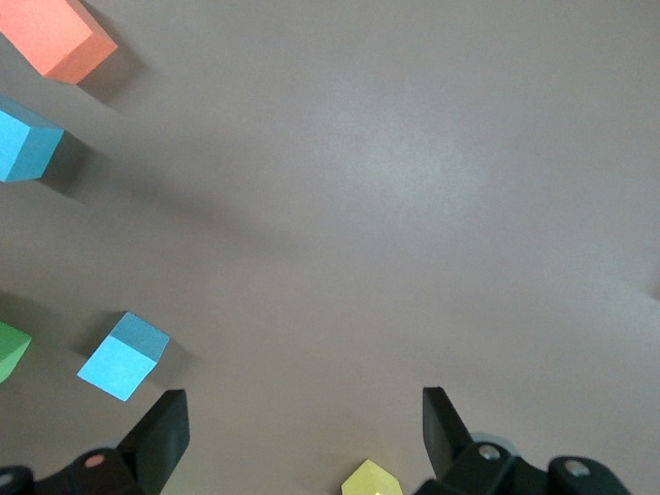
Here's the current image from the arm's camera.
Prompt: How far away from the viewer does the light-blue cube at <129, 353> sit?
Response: 42.5 centimeters

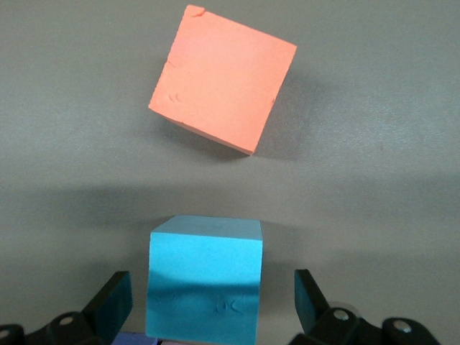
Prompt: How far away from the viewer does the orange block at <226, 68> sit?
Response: 14.4 centimeters

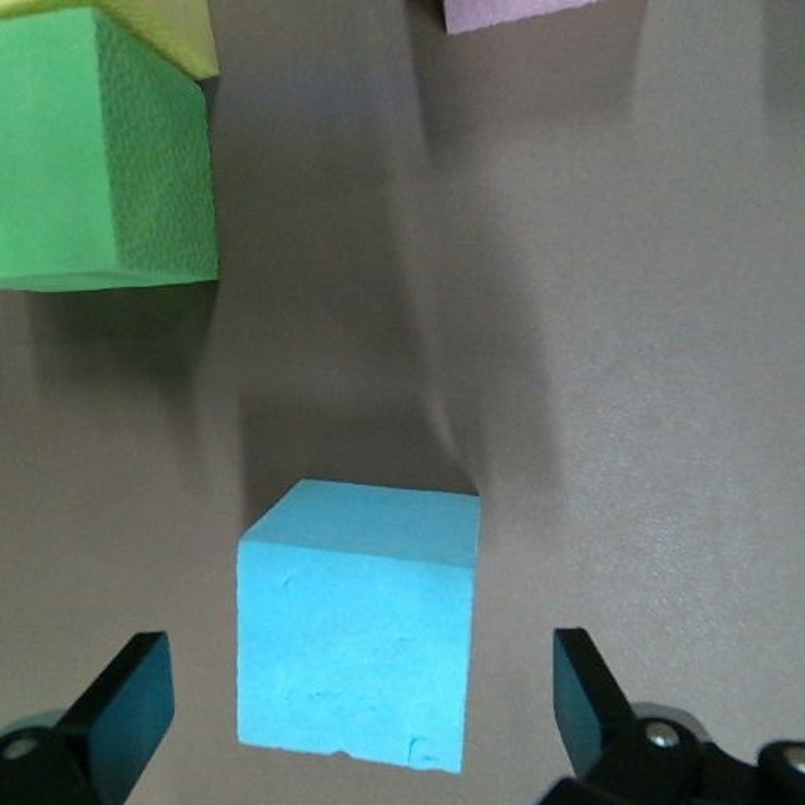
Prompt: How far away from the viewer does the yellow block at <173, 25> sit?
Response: 17.9 centimeters

